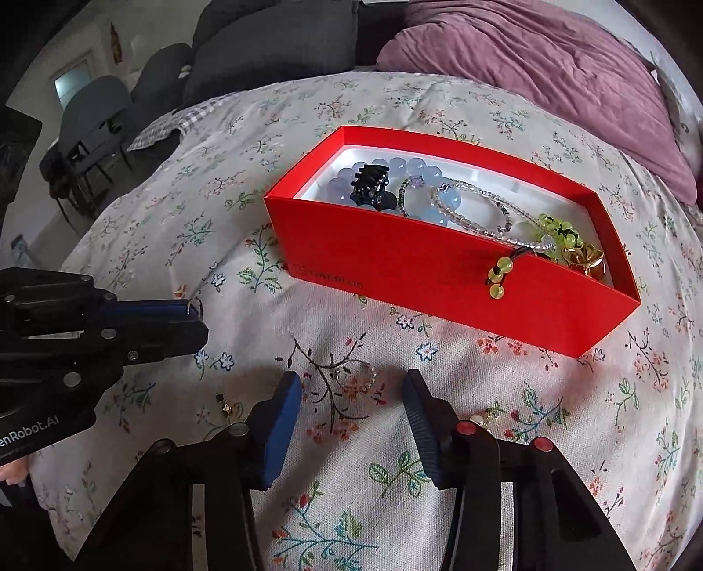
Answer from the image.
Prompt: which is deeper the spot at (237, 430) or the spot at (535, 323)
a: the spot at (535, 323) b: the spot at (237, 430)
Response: a

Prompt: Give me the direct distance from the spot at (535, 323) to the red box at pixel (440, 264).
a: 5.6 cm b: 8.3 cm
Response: a

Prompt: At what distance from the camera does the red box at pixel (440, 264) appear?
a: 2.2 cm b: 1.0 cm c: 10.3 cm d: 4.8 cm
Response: c

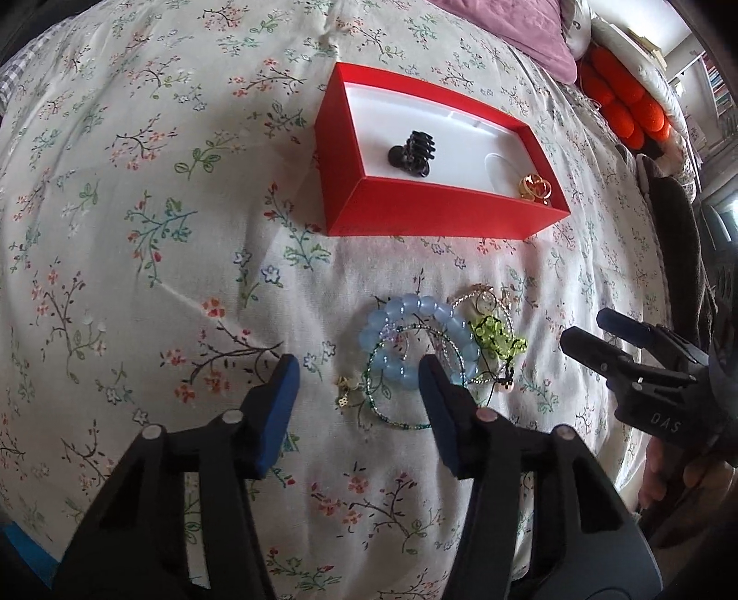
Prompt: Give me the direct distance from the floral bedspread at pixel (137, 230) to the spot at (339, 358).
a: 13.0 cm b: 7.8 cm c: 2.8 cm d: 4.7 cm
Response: a

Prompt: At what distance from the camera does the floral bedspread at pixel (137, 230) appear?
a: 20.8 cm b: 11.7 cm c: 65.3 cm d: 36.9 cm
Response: b

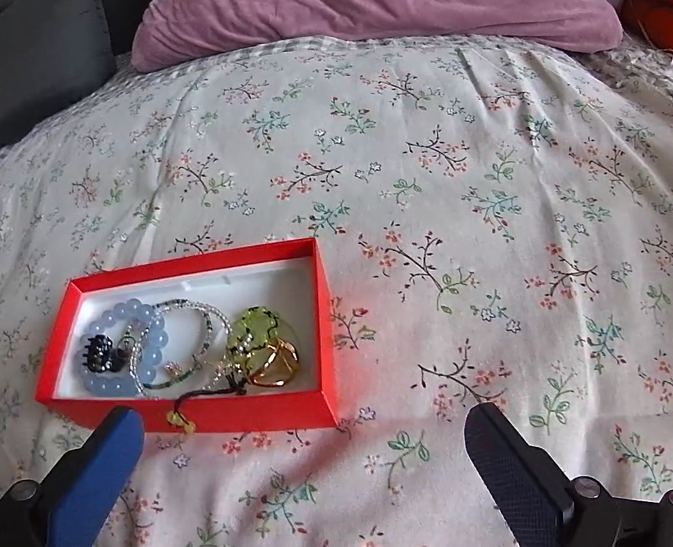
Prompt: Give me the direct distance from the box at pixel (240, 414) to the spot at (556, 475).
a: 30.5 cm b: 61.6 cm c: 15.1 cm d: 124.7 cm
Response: c

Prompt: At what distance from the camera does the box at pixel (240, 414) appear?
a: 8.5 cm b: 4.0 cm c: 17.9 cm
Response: c

